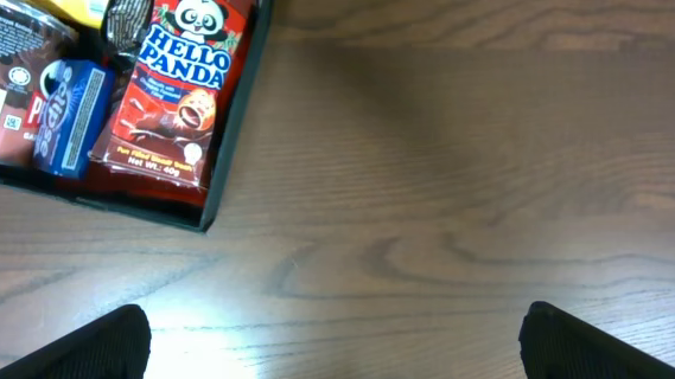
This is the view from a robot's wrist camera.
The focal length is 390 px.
The camera depth at point (53, 178) is 265 mm.
The distance between the lens and point (141, 2) is 241 mm.
Depth-wise, of point (406, 142) and point (125, 254), the nearer is point (125, 254).
The Euclidean distance from point (360, 288) to point (71, 326) measures 241 mm.
The range from the camera to point (71, 326) is 301 mm.
The camera's distance to point (360, 288) comes out to 359 mm.
Measured in 3D, the distance from point (406, 142) to point (53, 178) is 286 mm.
The estimated depth of point (5, 264) from the camera is 290 mm.
